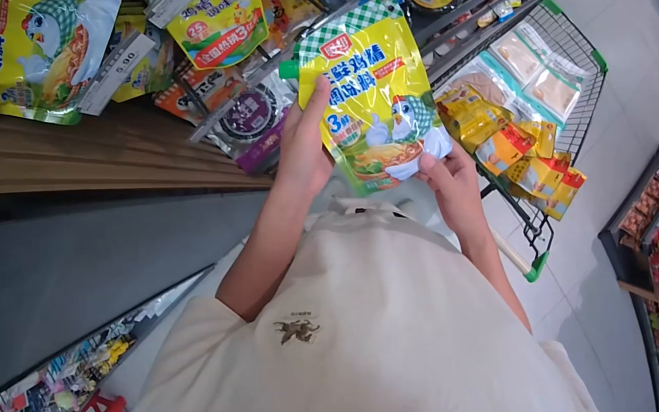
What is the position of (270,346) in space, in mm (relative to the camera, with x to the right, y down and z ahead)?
(-44, 100, 209)

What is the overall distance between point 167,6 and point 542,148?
0.915 m

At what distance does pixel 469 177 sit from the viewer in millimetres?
373

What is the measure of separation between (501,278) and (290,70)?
0.382 m

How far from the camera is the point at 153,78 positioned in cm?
44.8

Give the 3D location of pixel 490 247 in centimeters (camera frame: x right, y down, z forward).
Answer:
(21.5, 5.6, 38.4)

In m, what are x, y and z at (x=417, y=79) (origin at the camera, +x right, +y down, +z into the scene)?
(0.093, -0.138, 0.317)

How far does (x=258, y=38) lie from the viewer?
0.413m

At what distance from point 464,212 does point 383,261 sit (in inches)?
5.08

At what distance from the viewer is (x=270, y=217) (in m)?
0.372

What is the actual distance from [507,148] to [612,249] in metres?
1.911

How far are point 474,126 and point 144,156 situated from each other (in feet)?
2.591

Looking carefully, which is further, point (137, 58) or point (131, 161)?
point (131, 161)

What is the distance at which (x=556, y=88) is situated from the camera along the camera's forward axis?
90.3cm

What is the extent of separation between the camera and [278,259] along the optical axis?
0.397 metres

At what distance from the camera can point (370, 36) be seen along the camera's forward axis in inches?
11.46

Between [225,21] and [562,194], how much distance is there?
0.882 metres

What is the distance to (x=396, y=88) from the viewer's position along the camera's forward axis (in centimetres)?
31.5

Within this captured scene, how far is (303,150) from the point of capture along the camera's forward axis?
1.077 feet
